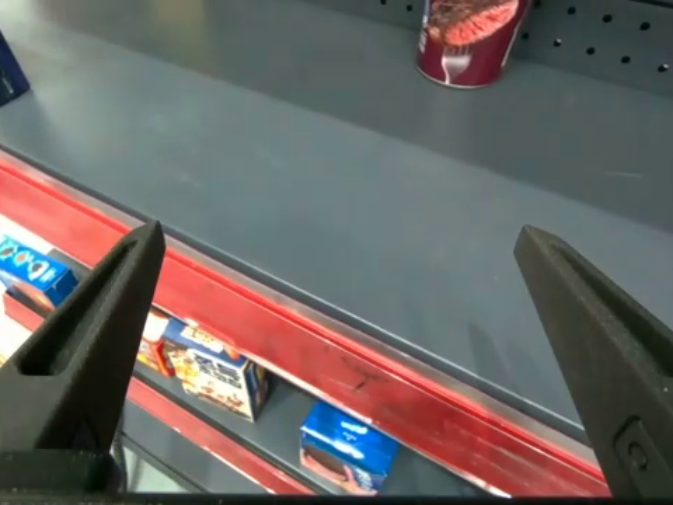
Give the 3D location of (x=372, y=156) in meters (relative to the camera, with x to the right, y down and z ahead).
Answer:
(0.025, -0.068, 0.330)

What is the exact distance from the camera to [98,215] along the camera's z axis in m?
0.303

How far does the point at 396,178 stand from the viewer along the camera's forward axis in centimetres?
31.7

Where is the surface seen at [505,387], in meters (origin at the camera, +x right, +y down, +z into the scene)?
(0.083, 0.067, 0.231)

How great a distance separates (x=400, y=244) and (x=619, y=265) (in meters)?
0.134

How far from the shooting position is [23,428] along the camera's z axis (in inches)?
2.46

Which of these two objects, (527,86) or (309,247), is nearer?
(309,247)

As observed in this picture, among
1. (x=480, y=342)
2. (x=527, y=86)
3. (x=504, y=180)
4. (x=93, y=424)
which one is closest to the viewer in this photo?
(x=93, y=424)

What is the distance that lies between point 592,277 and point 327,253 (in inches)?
7.18

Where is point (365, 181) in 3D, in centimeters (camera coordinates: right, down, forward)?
(1.9, -4.8, 31.3)

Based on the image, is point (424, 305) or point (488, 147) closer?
point (424, 305)

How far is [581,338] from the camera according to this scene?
97 millimetres

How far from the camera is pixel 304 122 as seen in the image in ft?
1.143

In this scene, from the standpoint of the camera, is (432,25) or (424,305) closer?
(424,305)

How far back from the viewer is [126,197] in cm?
29.3

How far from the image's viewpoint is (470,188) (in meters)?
0.318

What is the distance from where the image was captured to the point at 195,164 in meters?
0.313

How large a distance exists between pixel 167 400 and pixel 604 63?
63.3 cm

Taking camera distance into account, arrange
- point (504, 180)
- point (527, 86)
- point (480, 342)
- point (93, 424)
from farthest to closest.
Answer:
point (527, 86) → point (504, 180) → point (480, 342) → point (93, 424)

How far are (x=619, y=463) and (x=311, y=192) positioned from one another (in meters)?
0.241

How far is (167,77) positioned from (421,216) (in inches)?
9.61

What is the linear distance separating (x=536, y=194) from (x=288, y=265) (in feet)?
0.588

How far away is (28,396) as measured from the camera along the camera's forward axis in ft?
0.220
